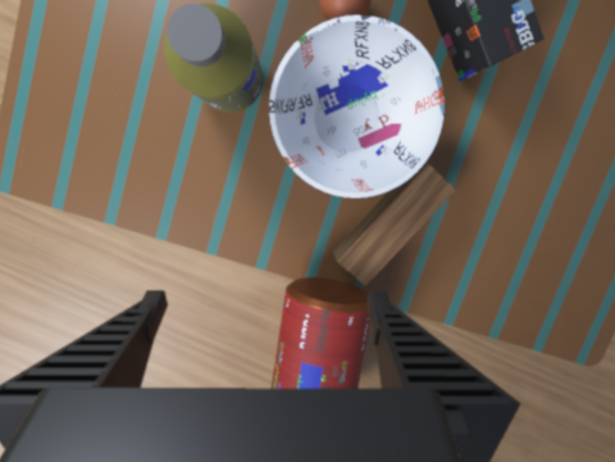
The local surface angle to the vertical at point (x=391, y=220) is 90°.
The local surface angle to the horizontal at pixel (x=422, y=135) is 72°.
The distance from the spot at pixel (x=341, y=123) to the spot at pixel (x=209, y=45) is 15 cm.
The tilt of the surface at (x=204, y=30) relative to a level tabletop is 0°.
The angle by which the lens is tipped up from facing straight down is 10°.
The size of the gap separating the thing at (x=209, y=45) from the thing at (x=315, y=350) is 15 cm.
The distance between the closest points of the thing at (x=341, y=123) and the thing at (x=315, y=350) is 8 cm.
